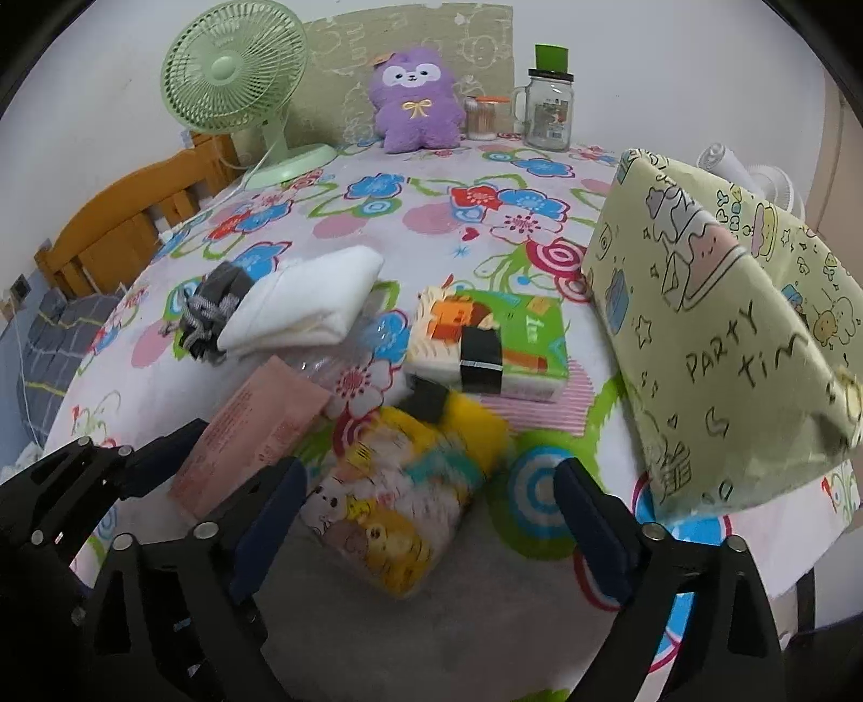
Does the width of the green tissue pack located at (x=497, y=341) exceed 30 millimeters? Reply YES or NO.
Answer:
YES
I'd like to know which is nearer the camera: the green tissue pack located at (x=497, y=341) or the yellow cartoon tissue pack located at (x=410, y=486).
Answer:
The yellow cartoon tissue pack
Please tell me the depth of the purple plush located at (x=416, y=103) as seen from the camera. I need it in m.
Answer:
Approx. 0.379 meters
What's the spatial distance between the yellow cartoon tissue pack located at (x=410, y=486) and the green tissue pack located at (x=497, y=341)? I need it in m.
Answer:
Approx. 0.073 meters
